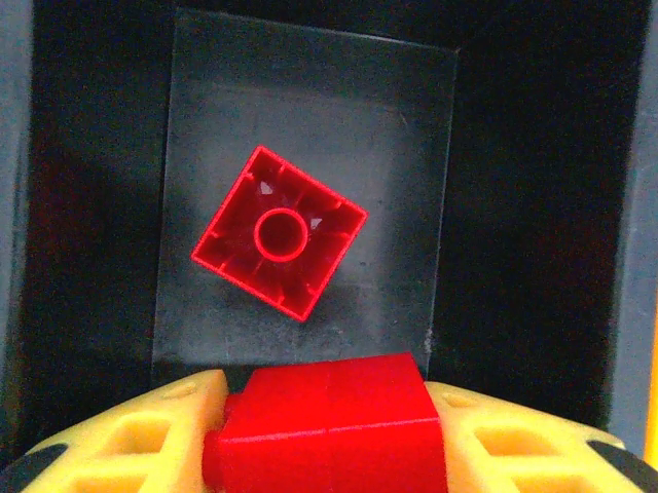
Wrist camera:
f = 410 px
Tell which is farther away: the point at (x=528, y=79) or the red lego at (x=327, y=421).

The point at (x=528, y=79).

How far away from the viewer does the point at (x=244, y=115) sit in mm?

134 mm.

which of the point at (x=422, y=229) and the point at (x=244, y=410) does the camera see from farther away

The point at (x=422, y=229).

From this vantage point, how far off is the point at (x=464, y=229) in mm?

130 mm.

what is distance of the point at (x=433, y=222) to the camera
Use mm.

145 mm.

